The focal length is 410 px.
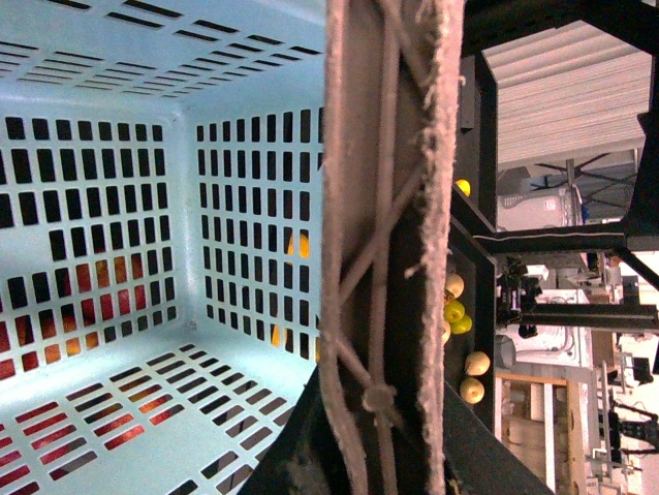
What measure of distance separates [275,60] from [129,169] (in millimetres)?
160

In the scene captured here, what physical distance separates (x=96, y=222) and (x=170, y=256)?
71mm

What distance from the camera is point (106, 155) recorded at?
30.3 cm

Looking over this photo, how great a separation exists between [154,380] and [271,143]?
199 mm

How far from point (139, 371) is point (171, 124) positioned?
19.9 centimetres

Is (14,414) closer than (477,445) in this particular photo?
No

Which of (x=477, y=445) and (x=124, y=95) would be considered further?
(x=124, y=95)

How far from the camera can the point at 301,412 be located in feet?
0.255

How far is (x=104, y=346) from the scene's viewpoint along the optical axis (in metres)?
0.325

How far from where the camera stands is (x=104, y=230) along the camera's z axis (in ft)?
1.019

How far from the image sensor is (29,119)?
0.855 ft

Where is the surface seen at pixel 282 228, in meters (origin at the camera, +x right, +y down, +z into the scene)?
(-0.035, -0.014, 0.308)

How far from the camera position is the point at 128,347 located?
33.6cm

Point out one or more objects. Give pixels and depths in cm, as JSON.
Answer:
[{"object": "basket wall", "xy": [92, 207], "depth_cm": 30.0}]

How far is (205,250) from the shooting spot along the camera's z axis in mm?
367

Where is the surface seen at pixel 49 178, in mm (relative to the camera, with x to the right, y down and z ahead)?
(-189, -47, 276)

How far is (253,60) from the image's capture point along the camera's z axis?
226mm
